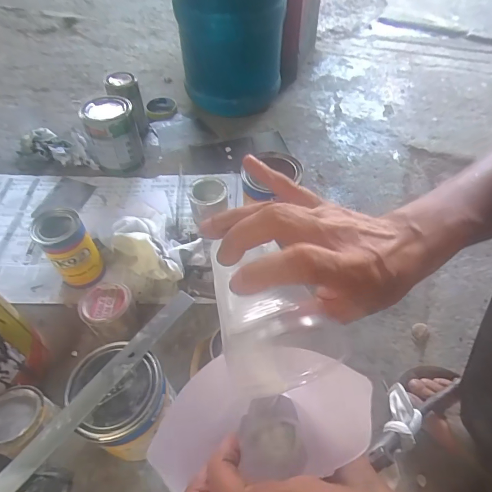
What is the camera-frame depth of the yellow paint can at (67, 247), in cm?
60.5
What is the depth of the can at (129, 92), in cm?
85.5
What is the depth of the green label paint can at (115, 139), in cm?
79.4
